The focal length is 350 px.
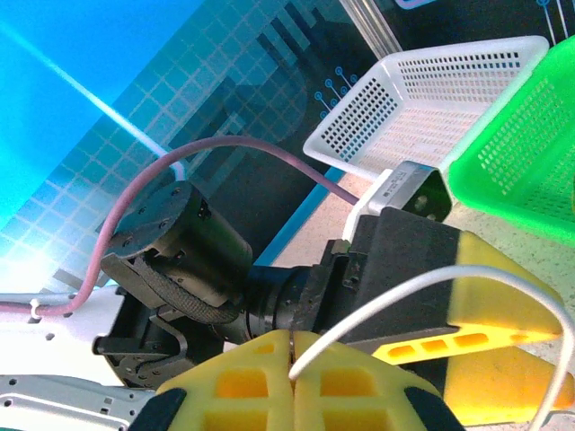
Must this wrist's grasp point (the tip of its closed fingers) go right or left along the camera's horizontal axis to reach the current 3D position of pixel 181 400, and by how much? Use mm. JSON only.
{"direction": "left", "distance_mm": 20}

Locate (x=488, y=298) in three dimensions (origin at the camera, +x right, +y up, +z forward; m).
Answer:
(0.062, -0.025, 0.109)

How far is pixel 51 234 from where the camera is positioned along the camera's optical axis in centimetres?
60.2

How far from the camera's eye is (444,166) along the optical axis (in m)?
0.415

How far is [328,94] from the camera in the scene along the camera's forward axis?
0.767m

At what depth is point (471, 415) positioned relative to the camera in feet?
0.568

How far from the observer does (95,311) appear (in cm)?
24.8

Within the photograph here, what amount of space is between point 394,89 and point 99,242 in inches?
26.54

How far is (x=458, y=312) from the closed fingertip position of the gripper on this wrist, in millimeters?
52

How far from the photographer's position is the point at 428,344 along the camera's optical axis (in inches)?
4.69

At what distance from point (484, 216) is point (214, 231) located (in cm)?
39.8

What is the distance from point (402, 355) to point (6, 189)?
66.3 cm

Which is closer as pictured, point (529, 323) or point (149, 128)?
point (529, 323)

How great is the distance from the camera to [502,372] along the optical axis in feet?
0.570

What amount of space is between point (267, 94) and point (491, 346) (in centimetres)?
67.0

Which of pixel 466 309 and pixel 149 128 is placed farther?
pixel 149 128

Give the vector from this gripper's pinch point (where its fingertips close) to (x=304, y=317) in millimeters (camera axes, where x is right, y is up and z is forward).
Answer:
(5, -8, 59)

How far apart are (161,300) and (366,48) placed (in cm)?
75.7

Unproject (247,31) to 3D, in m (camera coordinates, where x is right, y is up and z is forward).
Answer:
(-0.078, 0.353, 0.659)

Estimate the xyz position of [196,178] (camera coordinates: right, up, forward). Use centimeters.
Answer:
(-18.0, 8.0, 68.5)

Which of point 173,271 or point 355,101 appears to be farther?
point 355,101

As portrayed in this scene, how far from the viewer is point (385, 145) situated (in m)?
0.690

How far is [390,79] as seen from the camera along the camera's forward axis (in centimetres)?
71.2

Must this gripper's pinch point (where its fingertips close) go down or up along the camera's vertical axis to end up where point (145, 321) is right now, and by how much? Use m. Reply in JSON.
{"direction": "down", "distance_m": 0.033}

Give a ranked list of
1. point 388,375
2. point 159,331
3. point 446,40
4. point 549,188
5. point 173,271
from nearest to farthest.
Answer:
point 388,375, point 173,271, point 159,331, point 549,188, point 446,40

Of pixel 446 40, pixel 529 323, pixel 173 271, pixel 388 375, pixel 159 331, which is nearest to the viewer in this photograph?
pixel 388 375

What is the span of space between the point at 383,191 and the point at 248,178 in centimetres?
55.1
